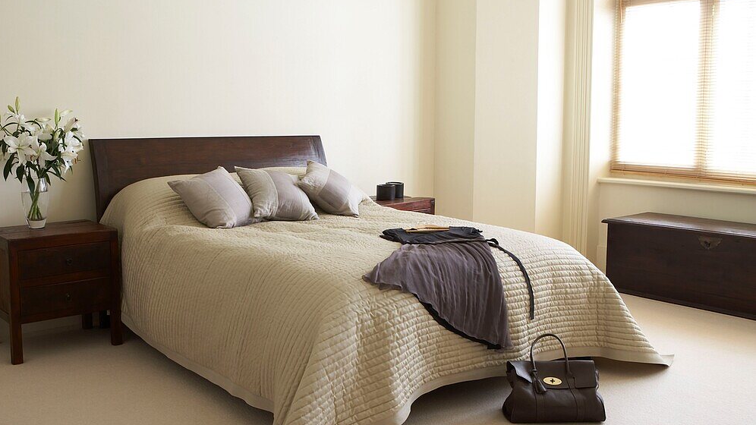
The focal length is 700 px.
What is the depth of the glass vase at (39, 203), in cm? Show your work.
Endpoints: (43, 179), (43, 228)
Real size ≈ 23.8 cm
Apparent size = 228 - 179 = 49 px
Depth = focal length · real size / apparent size = 700 · 23.8 / 49 = 340.0 cm
